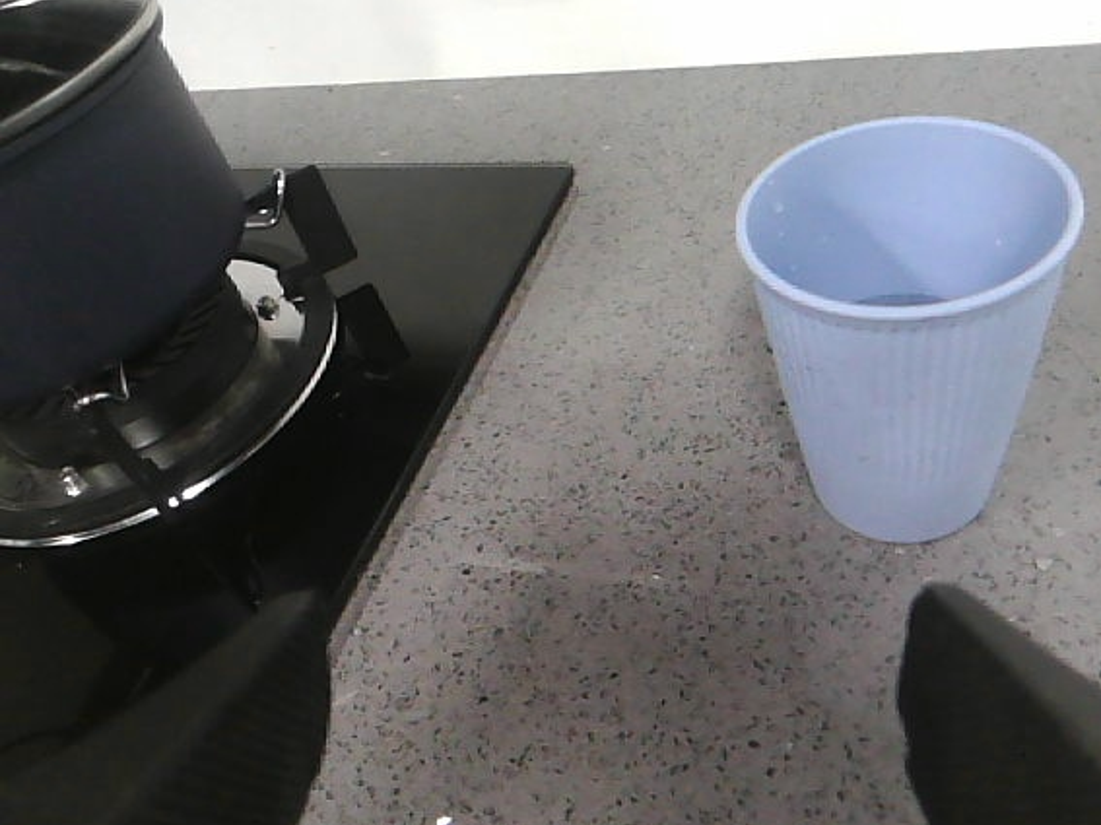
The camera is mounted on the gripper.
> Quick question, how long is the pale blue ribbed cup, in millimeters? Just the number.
114
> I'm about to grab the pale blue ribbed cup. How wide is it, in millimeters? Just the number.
75
